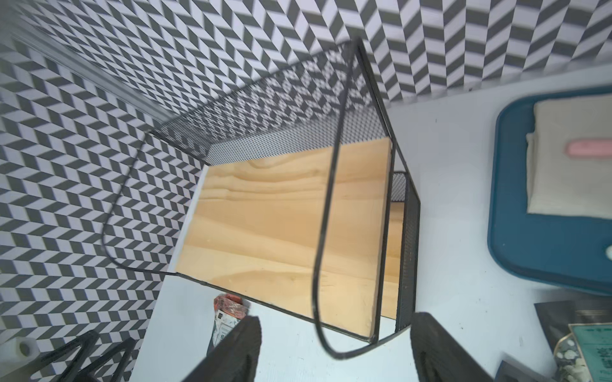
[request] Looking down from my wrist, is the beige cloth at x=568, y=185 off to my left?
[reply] no
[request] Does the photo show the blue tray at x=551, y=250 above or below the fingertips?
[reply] above
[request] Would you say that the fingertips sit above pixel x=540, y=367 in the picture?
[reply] yes
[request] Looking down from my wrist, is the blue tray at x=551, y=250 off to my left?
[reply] no
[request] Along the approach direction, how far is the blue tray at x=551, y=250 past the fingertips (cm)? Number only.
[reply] 13.2
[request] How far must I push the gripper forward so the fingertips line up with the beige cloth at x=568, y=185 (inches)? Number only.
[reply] 6.6
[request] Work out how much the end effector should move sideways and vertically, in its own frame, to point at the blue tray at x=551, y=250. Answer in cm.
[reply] right 26.1 / down 7.0
